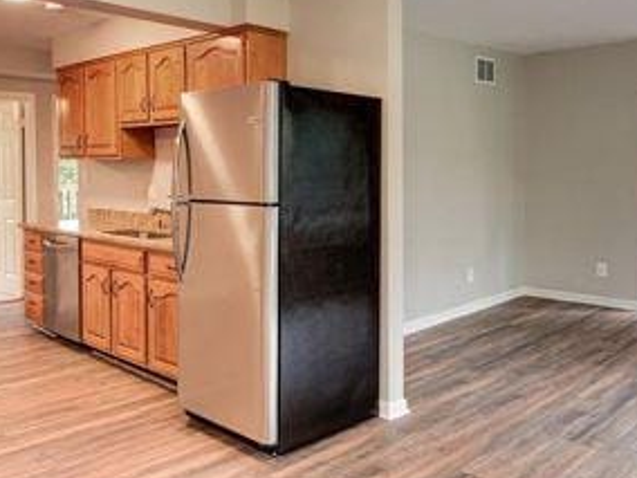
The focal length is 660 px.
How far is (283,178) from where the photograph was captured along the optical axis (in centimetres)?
304

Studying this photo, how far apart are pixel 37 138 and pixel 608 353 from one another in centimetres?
565

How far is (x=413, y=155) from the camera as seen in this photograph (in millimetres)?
5259

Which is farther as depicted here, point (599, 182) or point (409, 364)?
point (599, 182)

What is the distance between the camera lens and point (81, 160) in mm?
5788

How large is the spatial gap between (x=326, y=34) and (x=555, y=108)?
11.4 feet

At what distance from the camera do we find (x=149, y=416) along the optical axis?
12.1 feet

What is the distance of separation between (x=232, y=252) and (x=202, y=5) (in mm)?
1512

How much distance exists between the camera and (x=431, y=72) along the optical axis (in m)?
5.40

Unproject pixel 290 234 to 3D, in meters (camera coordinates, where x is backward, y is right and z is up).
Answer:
(-3.10, -0.13, 0.03)

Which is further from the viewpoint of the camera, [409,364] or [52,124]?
[52,124]

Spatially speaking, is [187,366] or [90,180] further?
[90,180]

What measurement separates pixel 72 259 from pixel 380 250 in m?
2.53

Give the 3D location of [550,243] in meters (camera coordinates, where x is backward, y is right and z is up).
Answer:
(-6.53, 2.32, -0.03)

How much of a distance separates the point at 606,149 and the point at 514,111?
37.0 inches

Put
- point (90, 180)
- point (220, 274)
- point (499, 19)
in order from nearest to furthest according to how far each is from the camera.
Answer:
point (220, 274)
point (499, 19)
point (90, 180)

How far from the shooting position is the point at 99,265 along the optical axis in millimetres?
4640

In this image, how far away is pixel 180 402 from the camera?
3.66 meters

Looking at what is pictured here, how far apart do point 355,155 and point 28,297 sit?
3.52 metres

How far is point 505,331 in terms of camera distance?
213 inches

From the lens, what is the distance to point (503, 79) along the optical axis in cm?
623

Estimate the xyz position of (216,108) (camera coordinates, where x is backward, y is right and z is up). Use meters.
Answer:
(-3.22, -0.50, 0.65)

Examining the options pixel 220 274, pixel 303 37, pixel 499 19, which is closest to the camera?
pixel 220 274
